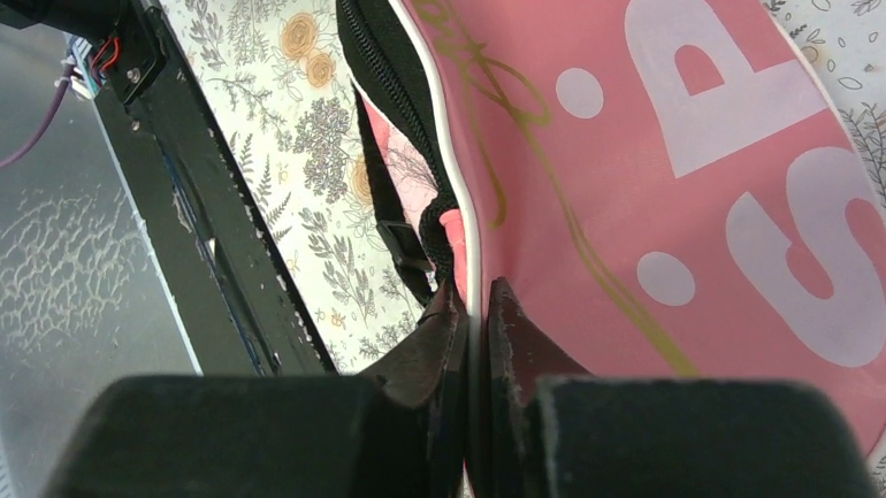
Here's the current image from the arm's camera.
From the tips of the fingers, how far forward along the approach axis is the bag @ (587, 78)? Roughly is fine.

68 millimeters.

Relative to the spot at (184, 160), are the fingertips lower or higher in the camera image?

Lower.

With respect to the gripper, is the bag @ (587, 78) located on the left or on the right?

Right.

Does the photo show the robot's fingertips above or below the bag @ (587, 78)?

Below.

